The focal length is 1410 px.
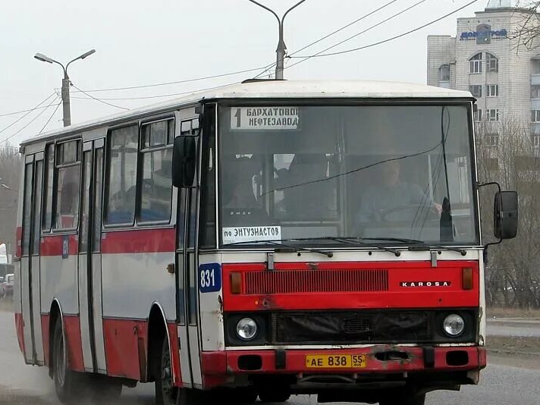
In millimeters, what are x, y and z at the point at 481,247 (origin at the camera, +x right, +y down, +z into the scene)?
(1719, 366, 11463)

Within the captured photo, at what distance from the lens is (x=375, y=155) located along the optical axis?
37.8 ft

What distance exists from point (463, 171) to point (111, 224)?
380 centimetres

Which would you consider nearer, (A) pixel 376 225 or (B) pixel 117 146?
(A) pixel 376 225

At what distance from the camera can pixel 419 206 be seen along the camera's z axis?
1143 centimetres

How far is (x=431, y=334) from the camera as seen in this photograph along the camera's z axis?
1131 cm

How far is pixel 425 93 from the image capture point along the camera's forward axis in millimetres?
11681

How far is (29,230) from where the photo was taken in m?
17.1

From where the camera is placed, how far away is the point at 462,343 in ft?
37.2

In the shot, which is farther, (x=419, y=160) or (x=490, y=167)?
(x=490, y=167)

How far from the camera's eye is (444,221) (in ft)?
37.6

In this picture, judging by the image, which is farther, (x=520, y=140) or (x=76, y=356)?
(x=520, y=140)

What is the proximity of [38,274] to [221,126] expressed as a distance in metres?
5.85

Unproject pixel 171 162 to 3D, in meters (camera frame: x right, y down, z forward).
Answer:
(-0.83, -0.34, 12.01)

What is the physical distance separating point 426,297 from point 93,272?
4300mm

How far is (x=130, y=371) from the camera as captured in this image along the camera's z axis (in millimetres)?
13286

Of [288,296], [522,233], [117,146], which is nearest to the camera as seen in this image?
[288,296]

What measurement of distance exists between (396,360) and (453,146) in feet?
6.10

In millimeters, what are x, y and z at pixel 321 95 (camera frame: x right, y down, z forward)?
(426, -880, 11581)

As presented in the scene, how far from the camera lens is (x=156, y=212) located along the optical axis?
493 inches

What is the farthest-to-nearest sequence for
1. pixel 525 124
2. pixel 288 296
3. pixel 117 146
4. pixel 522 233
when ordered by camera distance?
pixel 525 124
pixel 522 233
pixel 117 146
pixel 288 296

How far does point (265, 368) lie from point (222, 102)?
2.19 metres

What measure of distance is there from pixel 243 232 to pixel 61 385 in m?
5.43
